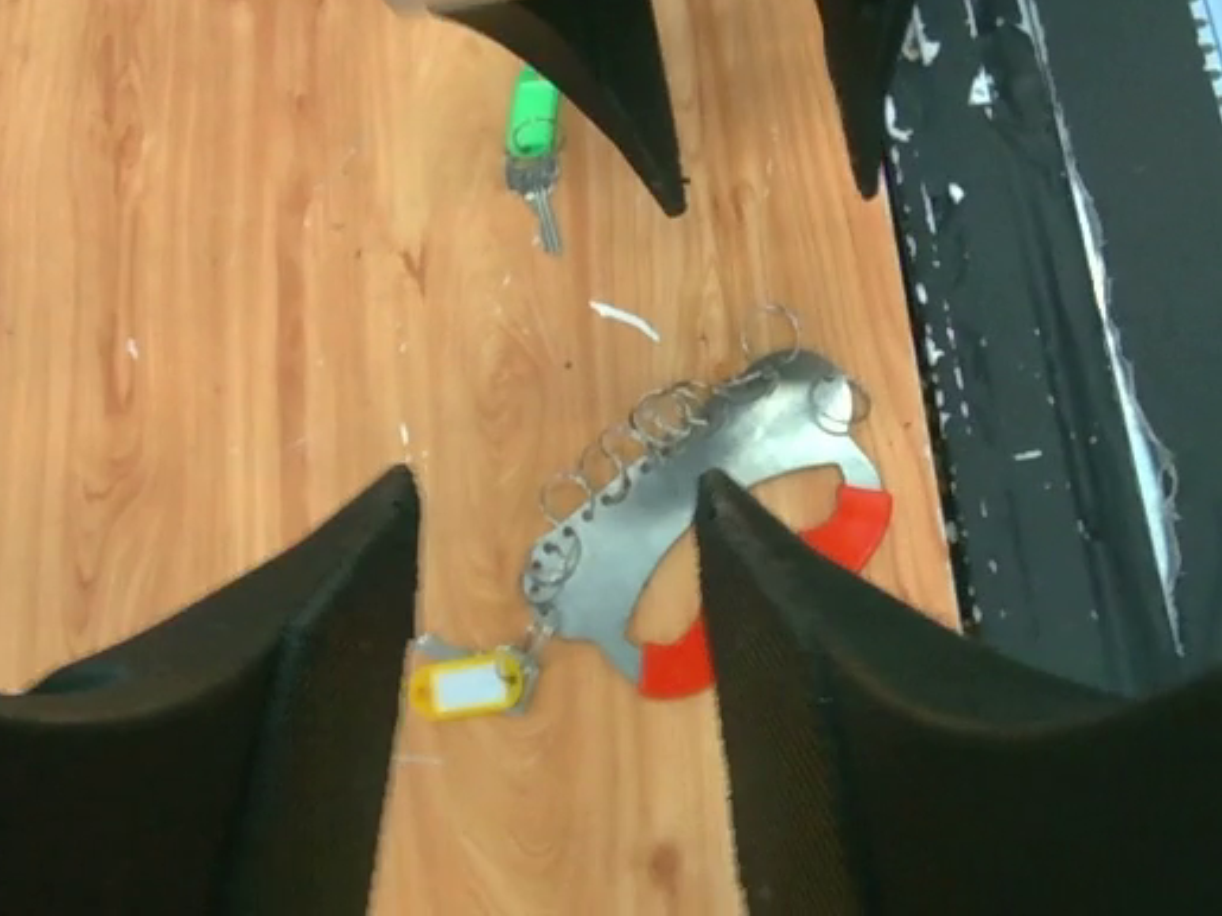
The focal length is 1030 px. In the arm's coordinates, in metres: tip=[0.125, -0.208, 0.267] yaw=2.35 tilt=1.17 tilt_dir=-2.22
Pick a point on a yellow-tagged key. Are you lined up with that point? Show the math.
Yellow-tagged key: pixel (473, 684)
Where the gripper would land if lowered vertically: (774, 585)
Error right in the picture ≈ -0.119 m
Error up in the picture ≈ -0.039 m
Picture right, in the arm's axes = (cos(yaw), sin(yaw)) = (cos(2.35), sin(2.35)) = (-0.703, 0.711)
Picture up, in the arm's axes = (-sin(yaw), cos(yaw)) = (-0.711, -0.703)
Move = error right · picture right + error up · picture up = -0.119 · (-0.703, 0.711) + (-0.039) · (-0.711, -0.703) = (0.111, -0.057) m
Goal = tip + move = (0.125, -0.208) + (0.111, -0.057) = (0.236, -0.265) m
Distance to move = √(0.111² + (-0.057)²) = 0.125 m
Lined up (within 0.02 m)? 0.125 ≥ 0.02, so no
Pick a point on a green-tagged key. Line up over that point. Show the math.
Green-tagged key: pixel (535, 155)
Where the gripper would land if lowered vertically: (774, 585)
Error right in the picture ≈ -0.097 m
Error up in the picture ≈ 0.184 m
Picture right, in the arm's axes = (cos(yaw), sin(yaw)) = (cos(2.35), sin(2.35)) = (-0.703, 0.711)
Picture up, in the arm's axes = (-sin(yaw), cos(yaw)) = (-0.711, -0.703)
Move = error right · picture right + error up · picture up = -0.097 · (-0.703, 0.711) + 0.184 · (-0.711, -0.703) = (-0.063, -0.198) m
Goal = tip + move = (0.125, -0.208) + (-0.063, -0.198) = (0.062, -0.406) m
Distance to move = √((-0.063)² + (-0.198)²) = 0.208 m
Lined up to begin with (within 0.02 m)? 0.208 ≥ 0.02, so no
